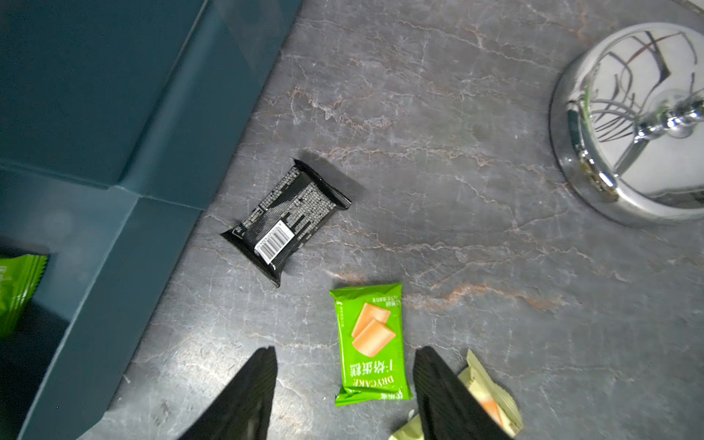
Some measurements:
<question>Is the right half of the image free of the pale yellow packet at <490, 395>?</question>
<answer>No</answer>
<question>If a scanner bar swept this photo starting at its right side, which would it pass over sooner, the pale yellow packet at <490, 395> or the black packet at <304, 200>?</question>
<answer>The pale yellow packet</answer>
